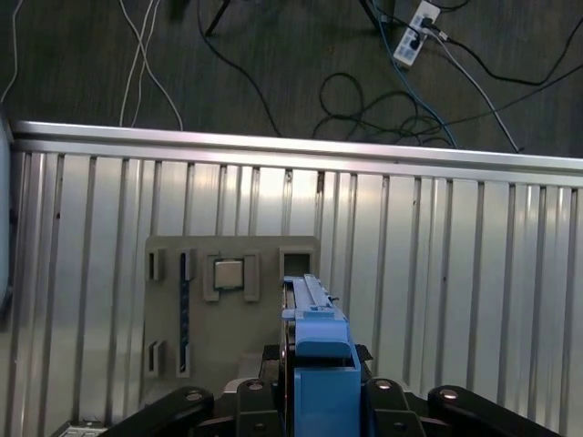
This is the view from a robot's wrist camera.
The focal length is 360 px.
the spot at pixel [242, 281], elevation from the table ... 16 mm
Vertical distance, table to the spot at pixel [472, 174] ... 0 mm
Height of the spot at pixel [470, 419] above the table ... 342 mm
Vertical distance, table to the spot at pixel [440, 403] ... 335 mm
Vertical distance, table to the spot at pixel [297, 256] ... 22 mm
